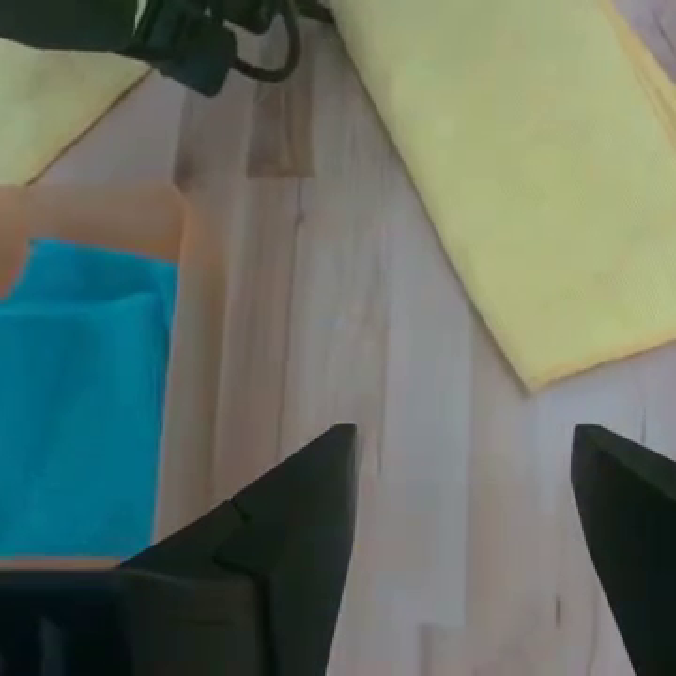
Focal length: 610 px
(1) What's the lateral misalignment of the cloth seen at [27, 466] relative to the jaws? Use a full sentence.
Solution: The left/right gap between the gripper fingers and the cloth seen at [27, 466] measures 20 cm left.
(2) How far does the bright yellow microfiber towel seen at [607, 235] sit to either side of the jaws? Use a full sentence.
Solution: The sideways correction needed to align the end effector with the bright yellow microfiber towel seen at [607, 235] is 9 cm right.
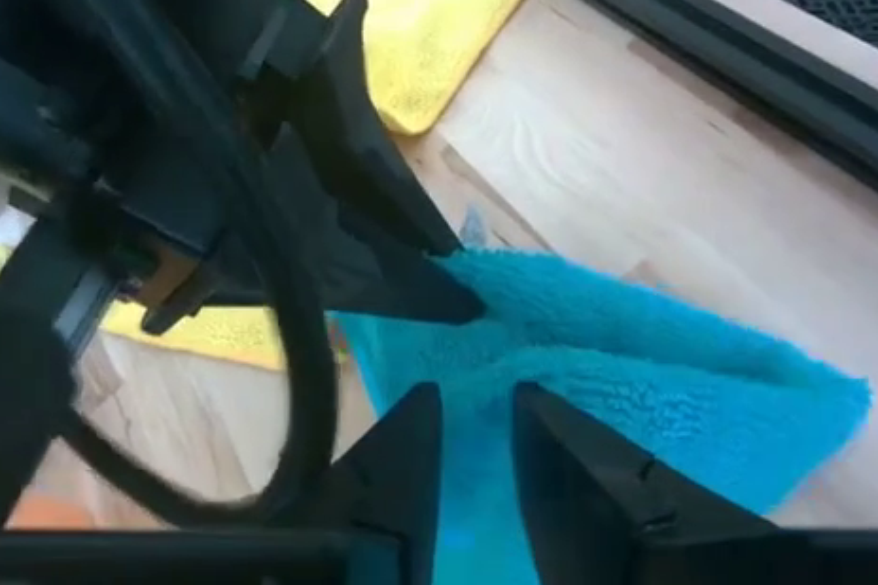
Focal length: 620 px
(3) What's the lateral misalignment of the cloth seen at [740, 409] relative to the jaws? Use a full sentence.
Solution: The left/right gap between the gripper fingers and the cloth seen at [740, 409] measures 7 cm right.
